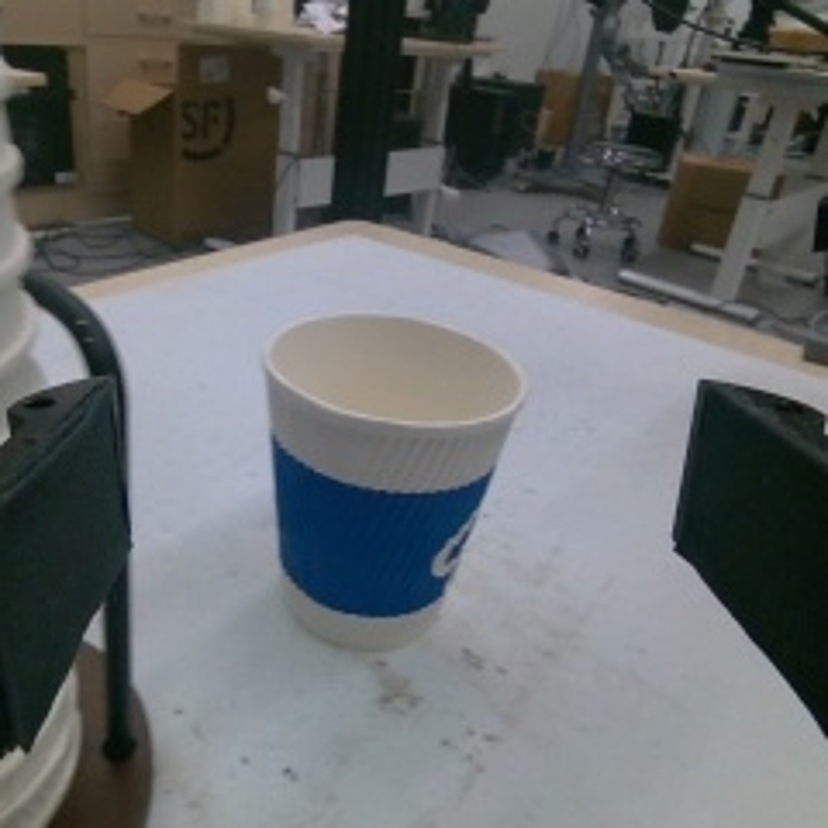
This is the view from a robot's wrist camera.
(1) Length of the cup located at (388, 470) (mm)?
Solution: About 106 mm.
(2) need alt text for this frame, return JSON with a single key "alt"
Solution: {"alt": "A white paper cup with a blue band on a white tabletop between two dark gripper fingers, with a cluttered workshop behind."}
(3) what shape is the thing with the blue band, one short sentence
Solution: It's a round, open-topped tapered cylinder, wider at the top than at the base.
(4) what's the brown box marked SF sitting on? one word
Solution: Floor
(5) Verify: width of the cup located at (388, 470) > 40 mm?
Solution: yep
